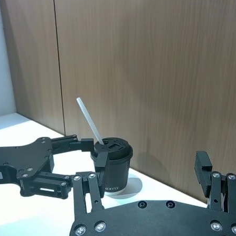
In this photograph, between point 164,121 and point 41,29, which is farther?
point 41,29

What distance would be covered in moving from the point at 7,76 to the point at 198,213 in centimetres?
95.8

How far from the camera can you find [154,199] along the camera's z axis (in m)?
0.45

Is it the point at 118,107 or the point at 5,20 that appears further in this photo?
the point at 5,20

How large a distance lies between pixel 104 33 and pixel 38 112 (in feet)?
1.51

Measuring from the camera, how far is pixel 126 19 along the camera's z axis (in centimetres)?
43.3

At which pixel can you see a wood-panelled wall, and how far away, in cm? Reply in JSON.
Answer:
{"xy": [180, 67], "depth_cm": 37.8}

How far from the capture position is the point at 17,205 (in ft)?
1.43

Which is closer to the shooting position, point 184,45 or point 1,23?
point 184,45

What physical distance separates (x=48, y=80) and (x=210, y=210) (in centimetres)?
68.4

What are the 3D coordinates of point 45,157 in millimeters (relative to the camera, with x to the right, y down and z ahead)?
(-86, 47, 258)

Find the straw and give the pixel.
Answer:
(89, 121)

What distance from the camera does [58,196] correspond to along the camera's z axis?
230 millimetres

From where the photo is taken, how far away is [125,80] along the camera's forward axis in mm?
482

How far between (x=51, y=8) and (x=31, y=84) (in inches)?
11.90

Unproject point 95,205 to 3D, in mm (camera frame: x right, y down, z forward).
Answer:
(-14, 54, 131)

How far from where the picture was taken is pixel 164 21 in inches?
14.82

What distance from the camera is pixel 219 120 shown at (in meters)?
0.35

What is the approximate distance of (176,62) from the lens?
382mm
